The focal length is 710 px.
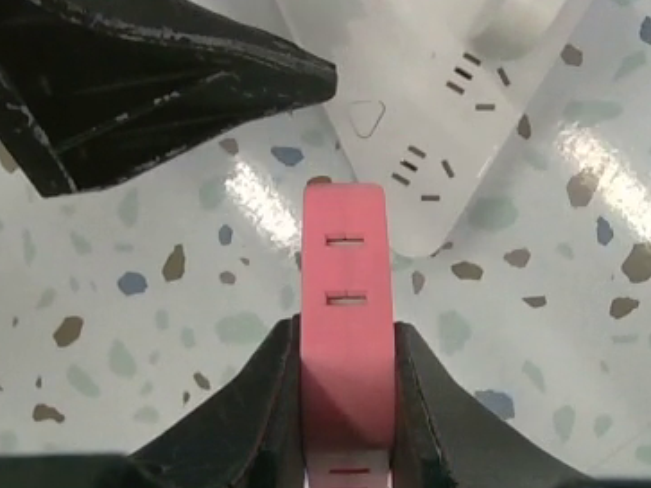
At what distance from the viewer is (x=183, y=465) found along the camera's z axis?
0.252ft

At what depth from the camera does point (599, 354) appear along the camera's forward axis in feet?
0.98

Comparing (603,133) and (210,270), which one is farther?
(210,270)

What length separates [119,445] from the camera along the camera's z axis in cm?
36.6

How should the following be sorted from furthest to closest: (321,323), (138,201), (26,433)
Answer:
(26,433) > (138,201) > (321,323)

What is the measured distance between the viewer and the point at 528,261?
306mm

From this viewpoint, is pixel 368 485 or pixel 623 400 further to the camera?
pixel 623 400

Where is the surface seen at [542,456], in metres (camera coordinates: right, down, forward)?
(0.025, 0.024, 0.080)

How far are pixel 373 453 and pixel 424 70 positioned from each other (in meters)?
0.19

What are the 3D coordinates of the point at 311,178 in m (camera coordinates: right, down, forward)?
(-0.006, -0.030, 0.330)

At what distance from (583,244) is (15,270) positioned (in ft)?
0.93

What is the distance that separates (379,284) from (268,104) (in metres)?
0.09

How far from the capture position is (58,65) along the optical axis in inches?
6.64

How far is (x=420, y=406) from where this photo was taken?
3.81 inches

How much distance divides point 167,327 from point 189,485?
29.2 centimetres

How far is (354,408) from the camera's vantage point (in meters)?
0.12

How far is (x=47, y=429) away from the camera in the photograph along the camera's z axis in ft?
1.24

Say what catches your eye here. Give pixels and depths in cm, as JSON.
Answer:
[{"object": "pink plug", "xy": [345, 259], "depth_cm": 12.9}]
